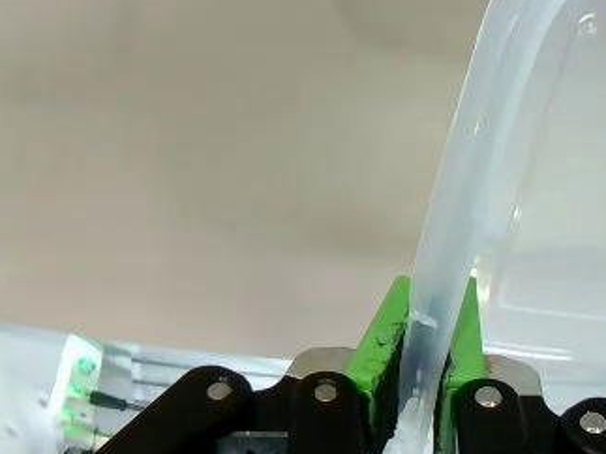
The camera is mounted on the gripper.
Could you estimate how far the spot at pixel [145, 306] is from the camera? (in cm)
39.1 centimetres
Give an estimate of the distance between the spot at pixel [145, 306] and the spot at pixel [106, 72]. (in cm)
14.5 centimetres
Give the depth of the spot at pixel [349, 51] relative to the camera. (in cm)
30.3 centimetres
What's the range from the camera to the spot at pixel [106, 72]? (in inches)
12.1 inches
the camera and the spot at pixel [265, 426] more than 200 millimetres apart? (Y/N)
N
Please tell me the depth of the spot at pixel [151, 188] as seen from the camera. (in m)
0.345 metres
